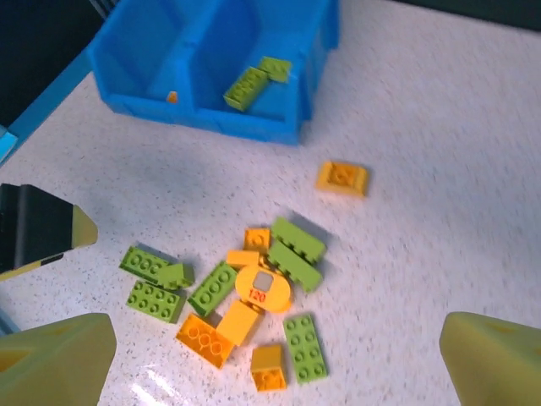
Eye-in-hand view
Prompt: If you traced a finger across the picture starting from its right side, would it hit the green lego seen at (308, 363) after the orange lego seen at (199, 336)?
Response: no

Prompt: Working rightmost-first in the camera view, which should be grasped before the other, the green lego seen at (308, 363) or the small green brick seen at (149, 299)?
Response: the green lego

Prompt: If the gripper visits the orange lego seen at (199, 336) and then comes home, is the outward part of the trip rightward as seen from the wrist camera?
Response: no

